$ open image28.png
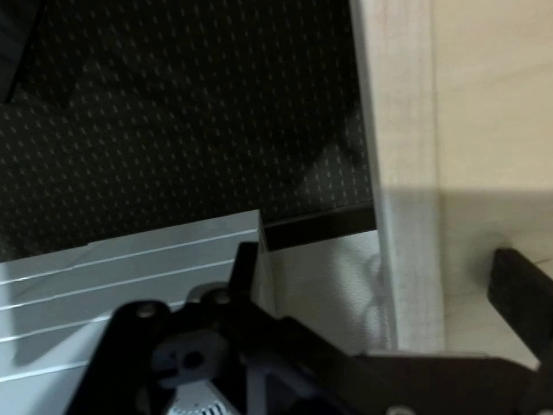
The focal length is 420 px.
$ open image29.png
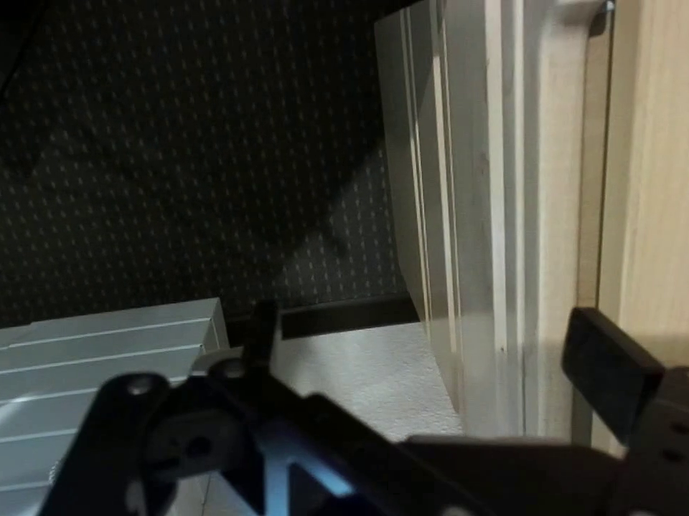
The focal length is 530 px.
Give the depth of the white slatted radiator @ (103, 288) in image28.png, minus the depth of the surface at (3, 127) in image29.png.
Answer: -26.0 centimeters
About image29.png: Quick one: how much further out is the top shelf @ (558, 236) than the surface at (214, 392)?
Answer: About 14.1 centimeters
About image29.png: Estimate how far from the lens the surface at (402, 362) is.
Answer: About 88.1 centimeters
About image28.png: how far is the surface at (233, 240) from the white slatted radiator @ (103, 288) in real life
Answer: About 20.4 centimeters
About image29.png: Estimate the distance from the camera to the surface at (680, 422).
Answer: About 9.5 centimeters
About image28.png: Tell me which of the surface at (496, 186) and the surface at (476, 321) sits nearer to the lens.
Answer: The surface at (496, 186)
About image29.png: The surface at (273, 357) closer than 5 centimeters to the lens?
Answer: Nope
